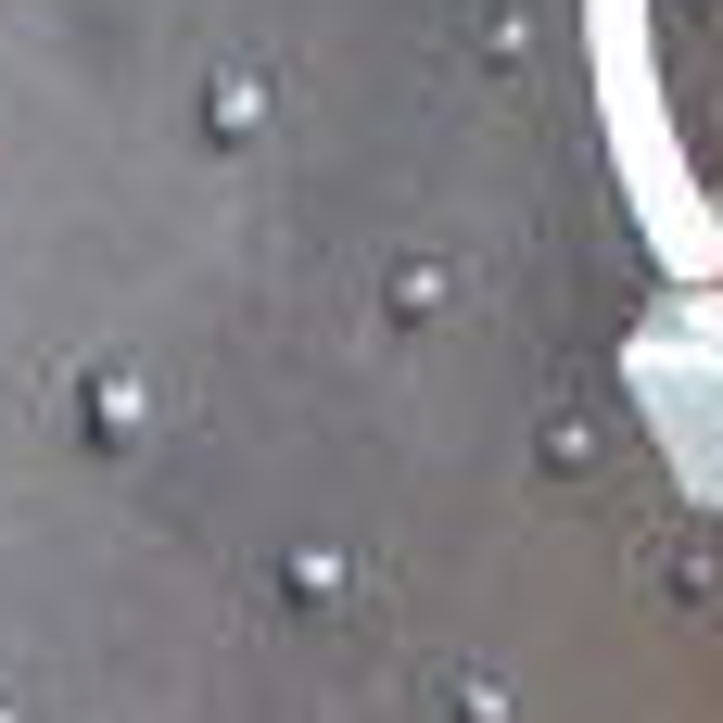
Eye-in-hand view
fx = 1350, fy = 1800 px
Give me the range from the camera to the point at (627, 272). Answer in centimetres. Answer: I'd say 16.0 cm.
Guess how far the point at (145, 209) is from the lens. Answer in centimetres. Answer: That's 12.6 cm.
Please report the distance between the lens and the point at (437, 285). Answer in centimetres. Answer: Around 14.5 cm.
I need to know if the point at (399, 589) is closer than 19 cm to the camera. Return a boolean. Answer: true
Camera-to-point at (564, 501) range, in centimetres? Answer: I'd say 15.4 cm.
